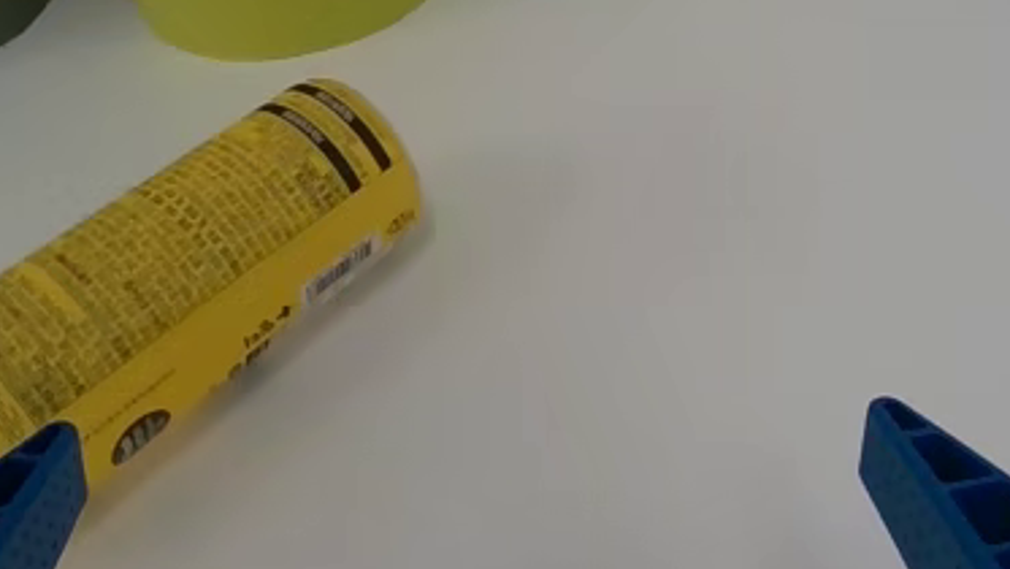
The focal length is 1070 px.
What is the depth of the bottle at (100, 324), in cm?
30.2
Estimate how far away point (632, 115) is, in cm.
42.9
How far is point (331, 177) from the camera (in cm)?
32.7
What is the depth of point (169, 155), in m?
0.439
